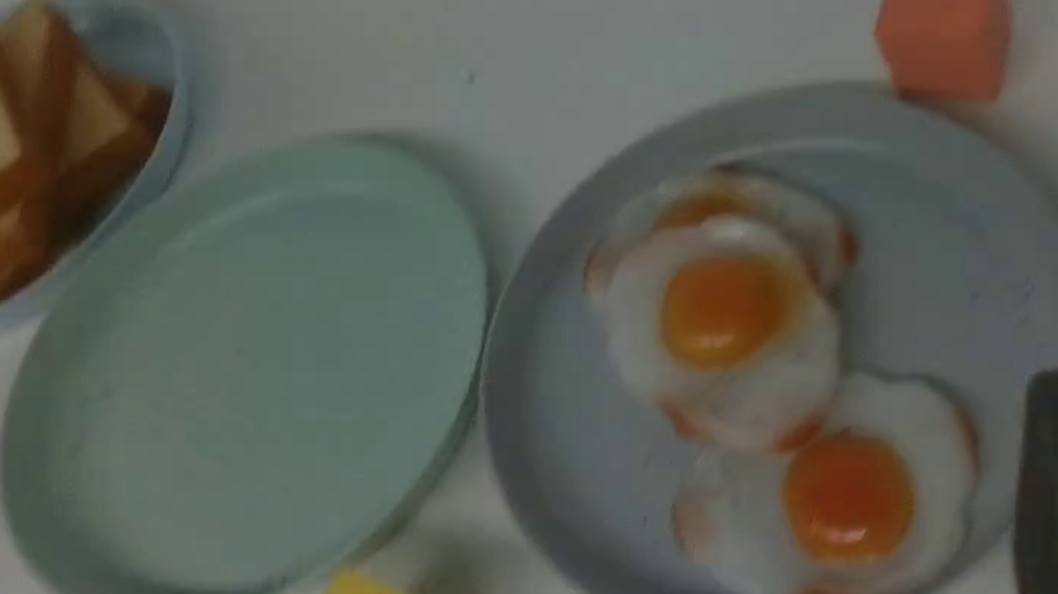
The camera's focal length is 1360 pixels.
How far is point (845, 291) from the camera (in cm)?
42.3
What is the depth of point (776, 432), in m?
0.386
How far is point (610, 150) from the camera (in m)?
0.490
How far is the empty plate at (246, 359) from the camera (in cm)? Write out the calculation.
Actual size ≈ 18.3 cm
Edge pixels: (3, 503), (490, 266)
Apparent size = √((490 − 3)² + (503 − 266)²) = 542 px
Distance from the camera = focal length × actual size / apparent size = 1360 × 18.3 / 542 = 45.9 cm
